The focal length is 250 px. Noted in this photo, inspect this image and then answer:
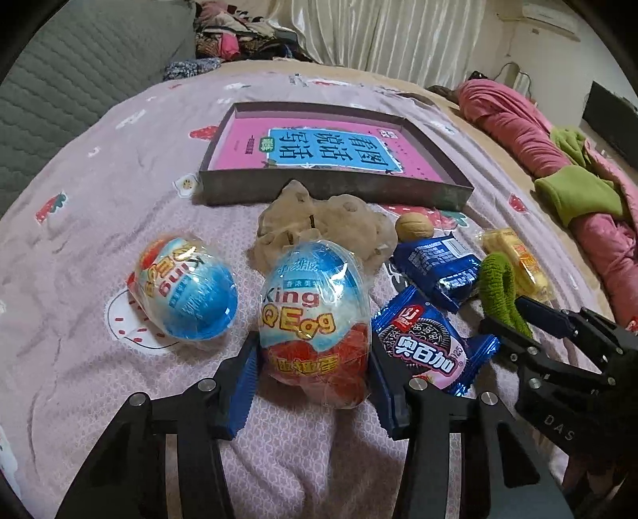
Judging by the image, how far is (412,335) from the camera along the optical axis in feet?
0.410

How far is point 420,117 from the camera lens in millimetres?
465

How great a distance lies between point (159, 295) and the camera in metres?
0.100

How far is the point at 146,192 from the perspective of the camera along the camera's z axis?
0.201 m

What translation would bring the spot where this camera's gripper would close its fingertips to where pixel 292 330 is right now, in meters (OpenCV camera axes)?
(-0.008, -0.013, -0.038)

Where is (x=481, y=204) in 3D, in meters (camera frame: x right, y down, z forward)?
(0.225, -0.093, 0.267)

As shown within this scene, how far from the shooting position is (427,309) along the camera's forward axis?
0.135 m

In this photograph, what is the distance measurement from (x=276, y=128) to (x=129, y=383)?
1.180 ft

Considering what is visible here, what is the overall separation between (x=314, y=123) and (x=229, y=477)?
42.9 cm

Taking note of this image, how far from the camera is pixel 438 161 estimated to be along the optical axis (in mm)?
304

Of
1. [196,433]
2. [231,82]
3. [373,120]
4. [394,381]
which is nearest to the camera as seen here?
[196,433]

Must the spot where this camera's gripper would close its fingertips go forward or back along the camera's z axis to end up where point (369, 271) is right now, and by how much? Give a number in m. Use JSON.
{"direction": "forward", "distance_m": 0.040}

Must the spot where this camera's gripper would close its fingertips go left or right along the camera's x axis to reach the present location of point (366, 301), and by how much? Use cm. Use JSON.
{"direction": "right", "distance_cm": 2.3}

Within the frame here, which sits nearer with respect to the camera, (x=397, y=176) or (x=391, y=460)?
(x=391, y=460)

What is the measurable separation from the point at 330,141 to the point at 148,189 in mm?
244

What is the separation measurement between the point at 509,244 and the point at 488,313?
103mm

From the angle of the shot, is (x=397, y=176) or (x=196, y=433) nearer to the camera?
(x=196, y=433)

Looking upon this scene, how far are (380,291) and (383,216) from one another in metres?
0.052

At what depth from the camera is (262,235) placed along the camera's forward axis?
0.159 m

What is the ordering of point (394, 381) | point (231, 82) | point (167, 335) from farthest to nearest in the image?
point (231, 82) → point (167, 335) → point (394, 381)

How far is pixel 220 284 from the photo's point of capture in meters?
0.115

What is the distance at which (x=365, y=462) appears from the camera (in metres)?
0.094

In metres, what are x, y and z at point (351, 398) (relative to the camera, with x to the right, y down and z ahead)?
(0.016, 0.055, 0.098)

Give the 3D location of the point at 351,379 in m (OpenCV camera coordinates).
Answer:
(0.015, 0.044, 0.096)

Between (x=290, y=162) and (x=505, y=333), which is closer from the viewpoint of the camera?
(x=505, y=333)

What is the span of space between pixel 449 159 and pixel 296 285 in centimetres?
31.7

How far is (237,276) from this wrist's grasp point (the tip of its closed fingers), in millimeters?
68
